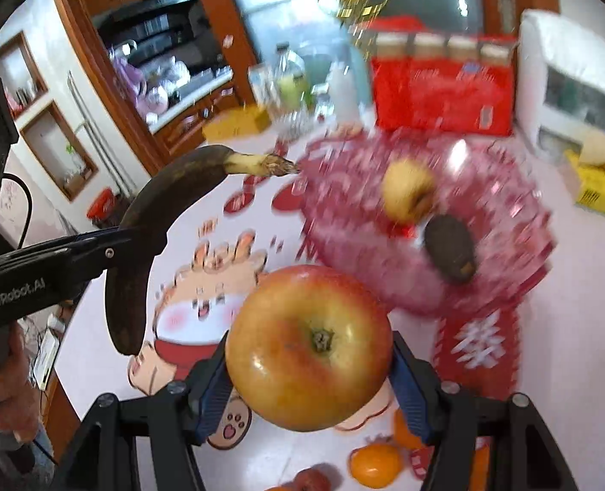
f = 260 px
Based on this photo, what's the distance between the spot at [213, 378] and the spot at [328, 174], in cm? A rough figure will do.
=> 27 centimeters.
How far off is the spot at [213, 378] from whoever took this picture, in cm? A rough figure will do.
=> 8 centimeters.
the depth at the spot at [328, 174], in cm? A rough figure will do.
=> 31 centimeters.
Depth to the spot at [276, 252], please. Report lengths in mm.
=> 332 millimeters.
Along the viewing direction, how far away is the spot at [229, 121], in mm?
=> 599 millimeters.
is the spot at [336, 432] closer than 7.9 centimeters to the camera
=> No.
